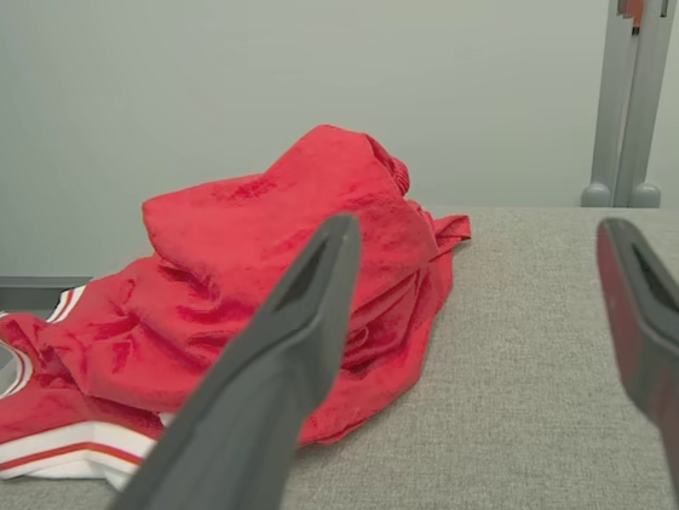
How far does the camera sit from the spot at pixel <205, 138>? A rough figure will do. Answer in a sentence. From the lens, the spot at pixel <205, 138> is about 0.83 m away.
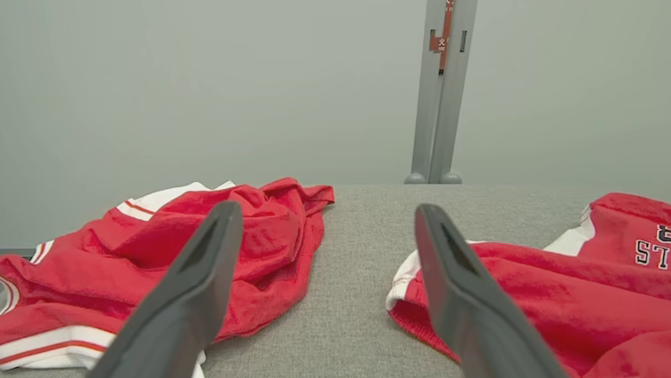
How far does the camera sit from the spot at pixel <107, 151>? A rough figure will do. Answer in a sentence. From the lens, the spot at pixel <107, 151> is about 0.77 m away.
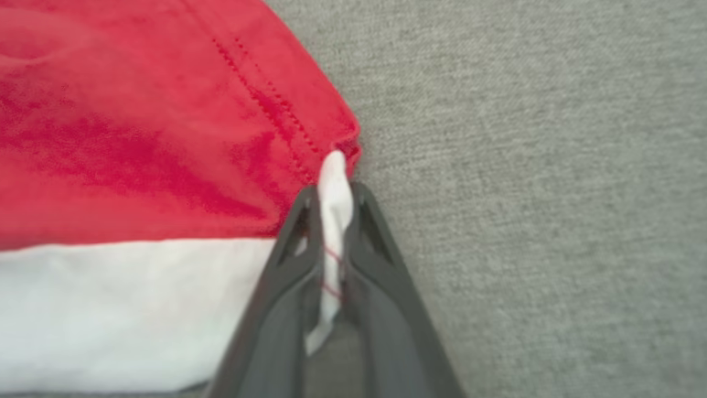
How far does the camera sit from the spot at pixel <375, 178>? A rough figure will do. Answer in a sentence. From the lens, the spot at pixel <375, 178> is about 0.10 m away.
